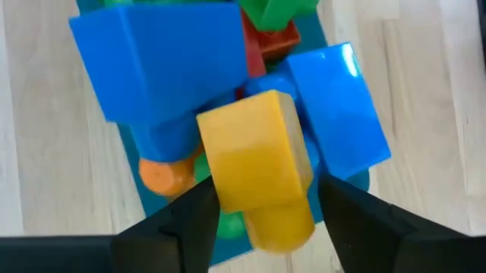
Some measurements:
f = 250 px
Prompt: From the tips of the fingers, how far is it to the yellow brick seen at (254, 164)?
Response: Around 3.0cm to the yellow brick seen at (254, 164).

